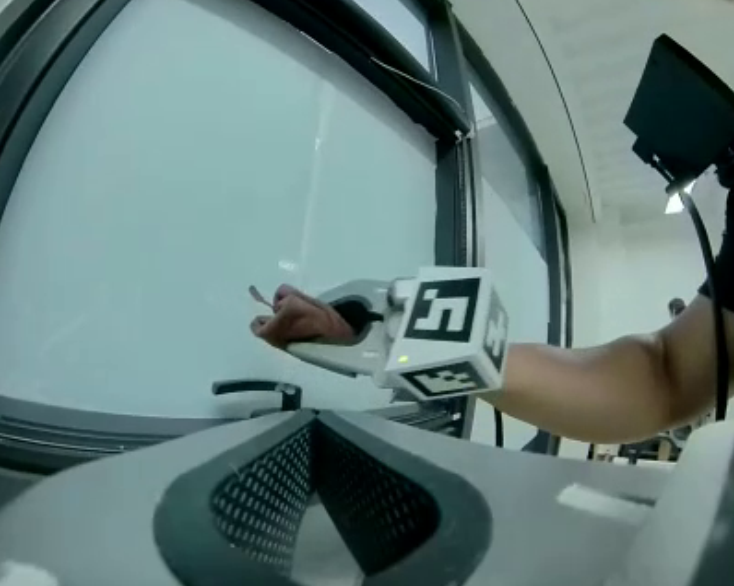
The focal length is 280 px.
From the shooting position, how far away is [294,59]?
0.43m

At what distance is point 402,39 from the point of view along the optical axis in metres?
0.78

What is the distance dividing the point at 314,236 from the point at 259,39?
0.40 m

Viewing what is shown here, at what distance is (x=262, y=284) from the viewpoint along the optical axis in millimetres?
385

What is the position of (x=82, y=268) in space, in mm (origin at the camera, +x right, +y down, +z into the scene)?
(-317, -25, 214)

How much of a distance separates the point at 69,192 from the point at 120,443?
0.954 ft

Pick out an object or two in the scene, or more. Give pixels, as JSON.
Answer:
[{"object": "dark window handle", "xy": [246, 387]}]

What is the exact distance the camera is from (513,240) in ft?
4.34

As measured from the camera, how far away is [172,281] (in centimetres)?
29.2

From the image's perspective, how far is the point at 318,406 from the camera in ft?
1.48

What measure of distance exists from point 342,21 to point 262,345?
63.6 centimetres

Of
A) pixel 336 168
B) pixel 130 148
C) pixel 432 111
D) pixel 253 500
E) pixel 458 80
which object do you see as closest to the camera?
pixel 253 500

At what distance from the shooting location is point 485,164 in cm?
114.4

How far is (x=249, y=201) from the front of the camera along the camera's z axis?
37.0cm

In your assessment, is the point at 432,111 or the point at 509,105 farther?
the point at 509,105

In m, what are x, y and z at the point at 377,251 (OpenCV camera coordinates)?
(0.022, -0.085, 0.567)

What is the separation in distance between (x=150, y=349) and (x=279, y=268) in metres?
0.21

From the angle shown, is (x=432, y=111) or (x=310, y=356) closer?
(x=310, y=356)
